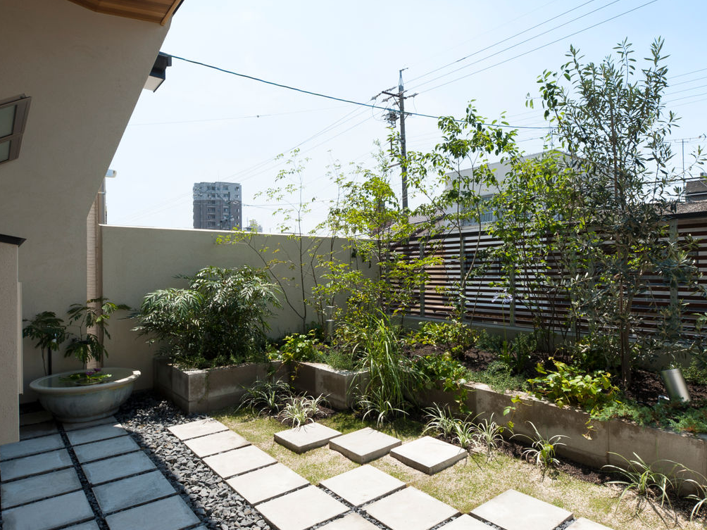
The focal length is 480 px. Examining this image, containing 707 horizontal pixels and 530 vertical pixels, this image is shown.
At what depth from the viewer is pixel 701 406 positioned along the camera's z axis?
3.27 meters

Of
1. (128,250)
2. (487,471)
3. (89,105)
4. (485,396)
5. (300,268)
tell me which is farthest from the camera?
(300,268)

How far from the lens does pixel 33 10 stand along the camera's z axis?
4.36 meters

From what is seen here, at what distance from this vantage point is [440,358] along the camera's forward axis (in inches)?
180

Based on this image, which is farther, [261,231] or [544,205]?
[261,231]

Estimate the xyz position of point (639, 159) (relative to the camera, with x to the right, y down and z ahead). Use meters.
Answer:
(2.29, -0.84, 3.67)

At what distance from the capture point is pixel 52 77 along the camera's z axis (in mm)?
4606

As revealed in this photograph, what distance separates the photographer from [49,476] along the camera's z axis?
3579 mm

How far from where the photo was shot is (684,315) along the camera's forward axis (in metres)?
4.00

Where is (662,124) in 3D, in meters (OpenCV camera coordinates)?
(2.44, -1.10, 3.61)

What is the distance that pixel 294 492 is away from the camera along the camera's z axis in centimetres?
318

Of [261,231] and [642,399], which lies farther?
[261,231]

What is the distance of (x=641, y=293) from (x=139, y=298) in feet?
17.6

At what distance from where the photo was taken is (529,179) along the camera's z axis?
4.57 meters

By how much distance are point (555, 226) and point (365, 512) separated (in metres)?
2.95

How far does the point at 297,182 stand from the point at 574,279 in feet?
12.4

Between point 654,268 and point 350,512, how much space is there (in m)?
2.90

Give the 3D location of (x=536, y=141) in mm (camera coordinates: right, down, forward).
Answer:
(1675, -1124, 4246)

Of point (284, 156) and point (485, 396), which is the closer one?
point (485, 396)

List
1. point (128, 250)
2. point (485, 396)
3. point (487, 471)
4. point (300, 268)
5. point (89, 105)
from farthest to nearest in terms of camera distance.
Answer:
point (300, 268)
point (128, 250)
point (89, 105)
point (485, 396)
point (487, 471)

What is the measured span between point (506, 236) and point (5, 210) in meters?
4.90

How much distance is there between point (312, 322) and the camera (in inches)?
271

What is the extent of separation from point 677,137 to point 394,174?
112 inches
